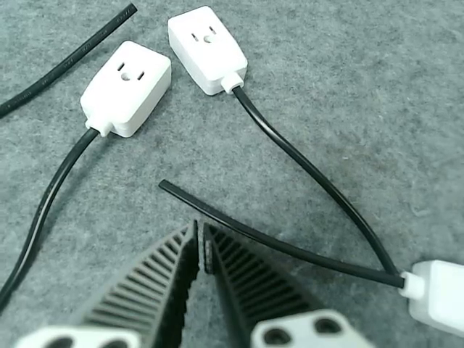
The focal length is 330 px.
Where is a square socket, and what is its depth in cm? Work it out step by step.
Pixel: (206, 47)
Opposite edges: (183, 14), (232, 88)
Size in pixels = √((232 − 183)² + (88 − 14)²) = 89 px
Actual size ≈ 5.3 cm
Depth = focal length × actual size ÷ size in pixels = 330 × 5.3 ÷ 89 = 19.7 cm
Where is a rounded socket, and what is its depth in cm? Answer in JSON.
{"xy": [127, 87], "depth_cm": 16.6}
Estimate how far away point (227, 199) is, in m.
0.171
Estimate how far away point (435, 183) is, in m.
0.188
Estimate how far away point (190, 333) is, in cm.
14.4
